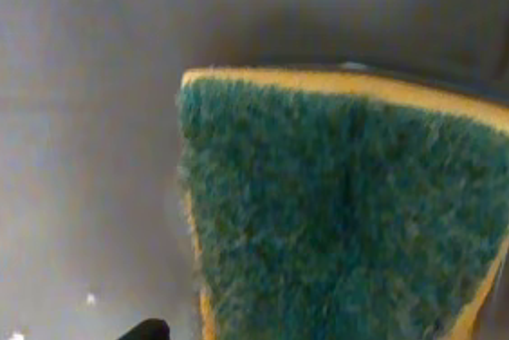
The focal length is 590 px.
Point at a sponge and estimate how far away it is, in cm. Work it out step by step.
Position in the image: (354, 170)
Opposite edges: (199, 267), (495, 276)
Apparent size = sqrt((495 - 199)**2 + (276 - 267)**2) = 296 px
Actual size ~ 4.3 cm
Depth = focal length * actual size / apparent size = 590 * 4.3 / 296 = 8.6 cm
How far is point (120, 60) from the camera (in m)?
0.112
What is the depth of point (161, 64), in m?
0.111
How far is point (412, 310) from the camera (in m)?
0.084
